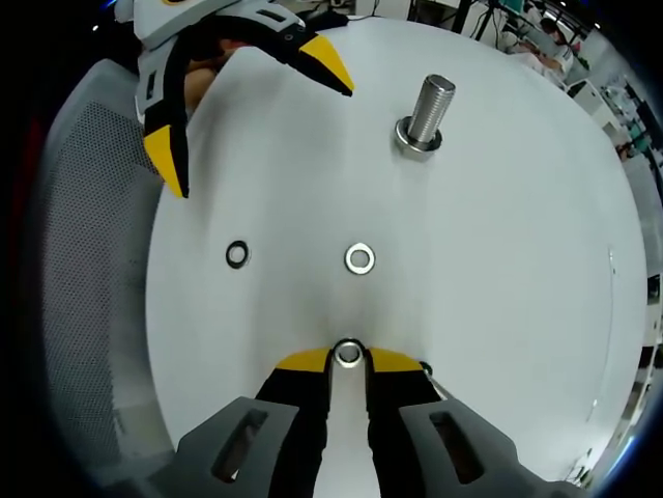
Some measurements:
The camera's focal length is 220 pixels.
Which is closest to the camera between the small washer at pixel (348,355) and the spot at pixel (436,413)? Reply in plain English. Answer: Between the small washer at pixel (348,355) and the spot at pixel (436,413), the lens is nearest to the spot at pixel (436,413).
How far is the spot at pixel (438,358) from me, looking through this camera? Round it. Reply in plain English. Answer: Along the camera's viewing axis, the spot at pixel (438,358) is 12 centimeters out.
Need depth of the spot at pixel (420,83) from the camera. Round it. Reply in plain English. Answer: The spot at pixel (420,83) appears at a camera distance of 17 centimeters.
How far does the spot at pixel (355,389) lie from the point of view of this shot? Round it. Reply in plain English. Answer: Looking through the camera, the spot at pixel (355,389) is about 12 centimeters away.
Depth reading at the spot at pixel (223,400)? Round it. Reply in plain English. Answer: The distance from the camera to the spot at pixel (223,400) comes out to 12 centimeters.
